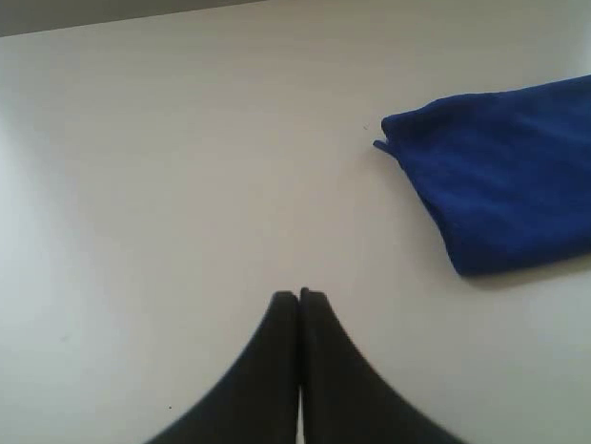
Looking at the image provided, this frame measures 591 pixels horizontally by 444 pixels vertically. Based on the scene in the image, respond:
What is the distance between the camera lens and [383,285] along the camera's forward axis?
281 millimetres

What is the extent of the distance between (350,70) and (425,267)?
0.27m

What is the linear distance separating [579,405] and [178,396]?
18.9cm

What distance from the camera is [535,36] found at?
50.0cm

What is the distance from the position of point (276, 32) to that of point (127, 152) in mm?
270

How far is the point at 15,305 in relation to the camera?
0.946ft

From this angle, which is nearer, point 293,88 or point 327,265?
point 327,265

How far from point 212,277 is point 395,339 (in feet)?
0.38

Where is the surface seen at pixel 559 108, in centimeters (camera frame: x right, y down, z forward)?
(21.2, -9.2, 38.0)

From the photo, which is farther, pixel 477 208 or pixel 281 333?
pixel 477 208

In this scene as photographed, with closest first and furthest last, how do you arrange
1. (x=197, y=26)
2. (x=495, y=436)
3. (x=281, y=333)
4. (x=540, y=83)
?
1. (x=281, y=333)
2. (x=495, y=436)
3. (x=540, y=83)
4. (x=197, y=26)

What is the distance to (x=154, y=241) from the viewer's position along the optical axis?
321mm

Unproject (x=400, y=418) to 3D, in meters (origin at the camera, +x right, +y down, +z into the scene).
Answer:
(0.015, 0.027, 0.068)

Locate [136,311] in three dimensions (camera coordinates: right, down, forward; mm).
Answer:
(-93, 52, 278)

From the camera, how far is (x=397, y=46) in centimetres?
51.3

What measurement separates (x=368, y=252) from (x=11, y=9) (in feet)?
2.01

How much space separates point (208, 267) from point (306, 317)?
0.21 meters

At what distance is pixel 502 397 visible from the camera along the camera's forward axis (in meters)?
0.23

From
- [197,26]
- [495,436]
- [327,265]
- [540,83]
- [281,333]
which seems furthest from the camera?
[197,26]

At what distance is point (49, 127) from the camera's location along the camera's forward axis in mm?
444

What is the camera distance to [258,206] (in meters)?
0.34

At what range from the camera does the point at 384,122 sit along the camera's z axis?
0.37 metres

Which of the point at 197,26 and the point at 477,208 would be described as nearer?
the point at 477,208
